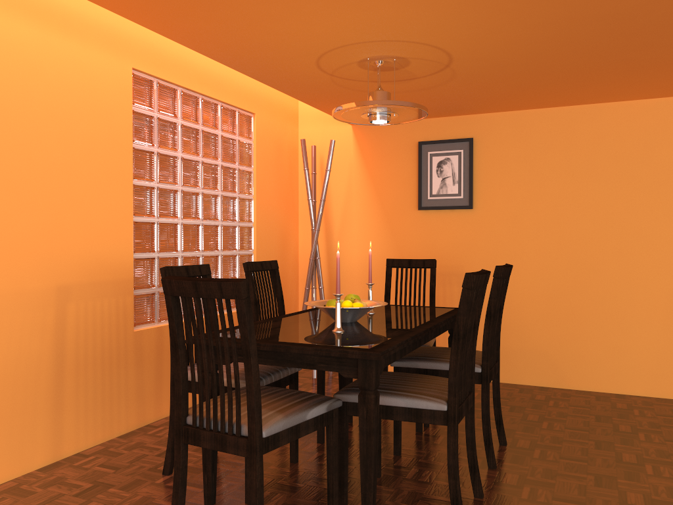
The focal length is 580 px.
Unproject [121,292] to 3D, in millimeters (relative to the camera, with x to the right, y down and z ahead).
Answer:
(-994, 187, 2691)

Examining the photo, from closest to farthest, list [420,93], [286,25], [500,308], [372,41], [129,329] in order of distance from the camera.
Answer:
[286,25] < [372,41] < [500,308] < [129,329] < [420,93]

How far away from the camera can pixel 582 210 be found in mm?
3496

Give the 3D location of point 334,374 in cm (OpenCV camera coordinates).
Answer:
(-2, 82, 394)

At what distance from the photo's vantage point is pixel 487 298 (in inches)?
147

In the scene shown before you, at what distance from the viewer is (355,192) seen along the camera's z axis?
409 cm

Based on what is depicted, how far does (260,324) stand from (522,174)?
215cm

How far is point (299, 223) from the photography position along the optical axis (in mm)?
4279

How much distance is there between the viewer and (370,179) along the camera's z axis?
4047mm

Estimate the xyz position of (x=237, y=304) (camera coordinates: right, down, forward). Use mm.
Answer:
(-253, 132, 1489)

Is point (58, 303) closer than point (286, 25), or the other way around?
point (286, 25)

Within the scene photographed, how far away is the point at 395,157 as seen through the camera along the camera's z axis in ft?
13.0

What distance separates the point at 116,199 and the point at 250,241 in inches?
45.9

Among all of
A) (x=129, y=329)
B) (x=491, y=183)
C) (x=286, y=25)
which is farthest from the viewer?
(x=491, y=183)

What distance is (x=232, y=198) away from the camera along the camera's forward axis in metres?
3.53

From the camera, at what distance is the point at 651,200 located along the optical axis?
3.34 metres

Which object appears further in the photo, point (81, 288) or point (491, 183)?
point (491, 183)

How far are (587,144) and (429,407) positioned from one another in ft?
7.71

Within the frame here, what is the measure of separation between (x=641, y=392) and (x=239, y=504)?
2.52 meters

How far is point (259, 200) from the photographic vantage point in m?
3.78

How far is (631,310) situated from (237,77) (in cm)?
271

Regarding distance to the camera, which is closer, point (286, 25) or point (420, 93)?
point (286, 25)

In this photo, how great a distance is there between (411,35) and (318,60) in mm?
490
